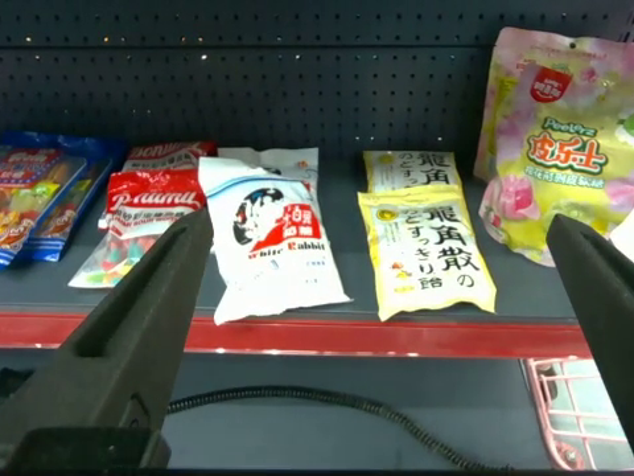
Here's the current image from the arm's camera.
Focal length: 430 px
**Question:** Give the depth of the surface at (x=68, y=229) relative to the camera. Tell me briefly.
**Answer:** Roughly 53.0 cm.

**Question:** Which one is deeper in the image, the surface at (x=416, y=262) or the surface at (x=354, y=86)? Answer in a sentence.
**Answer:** I'd go with the surface at (x=354, y=86).

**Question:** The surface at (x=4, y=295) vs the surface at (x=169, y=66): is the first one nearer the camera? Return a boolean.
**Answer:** True

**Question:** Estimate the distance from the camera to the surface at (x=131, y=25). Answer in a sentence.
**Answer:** The camera is 53.0 cm from the surface at (x=131, y=25).

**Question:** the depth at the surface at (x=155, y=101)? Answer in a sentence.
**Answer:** I'd say 59.4 cm.

